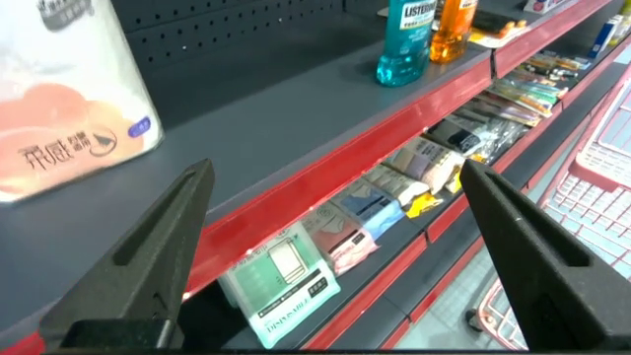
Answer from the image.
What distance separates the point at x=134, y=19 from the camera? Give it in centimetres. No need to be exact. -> Somewhere near 42cm.
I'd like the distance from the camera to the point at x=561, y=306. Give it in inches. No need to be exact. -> Looks like 3in.
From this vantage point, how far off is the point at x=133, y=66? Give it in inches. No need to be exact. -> Approximately 11in.
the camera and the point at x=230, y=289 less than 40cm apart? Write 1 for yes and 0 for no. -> 0
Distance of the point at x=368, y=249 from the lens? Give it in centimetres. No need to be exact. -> 71cm, roughly.
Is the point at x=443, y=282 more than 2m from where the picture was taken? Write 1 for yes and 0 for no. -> 0
